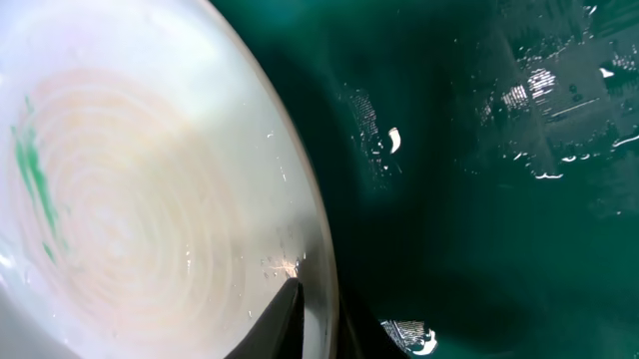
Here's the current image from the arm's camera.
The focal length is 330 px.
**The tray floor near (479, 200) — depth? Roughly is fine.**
0.08 m

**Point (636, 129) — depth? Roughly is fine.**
0.07 m

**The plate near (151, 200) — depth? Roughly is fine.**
0.11 m

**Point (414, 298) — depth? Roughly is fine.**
0.09 m

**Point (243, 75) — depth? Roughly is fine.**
0.09 m

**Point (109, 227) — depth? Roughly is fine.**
0.12 m

